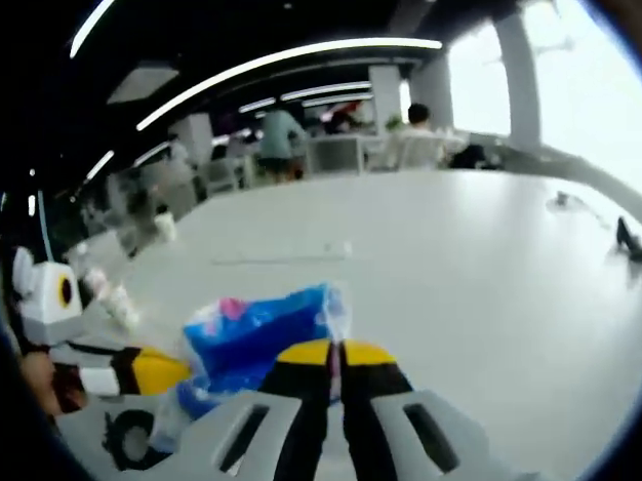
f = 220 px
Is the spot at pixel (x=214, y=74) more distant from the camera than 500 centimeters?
no
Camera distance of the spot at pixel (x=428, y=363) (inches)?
6.8
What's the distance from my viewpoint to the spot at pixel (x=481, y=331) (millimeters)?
181
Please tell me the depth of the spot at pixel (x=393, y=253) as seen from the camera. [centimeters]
34.9
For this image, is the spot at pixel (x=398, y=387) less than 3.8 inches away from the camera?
yes
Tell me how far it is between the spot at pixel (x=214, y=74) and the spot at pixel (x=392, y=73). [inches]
158.2
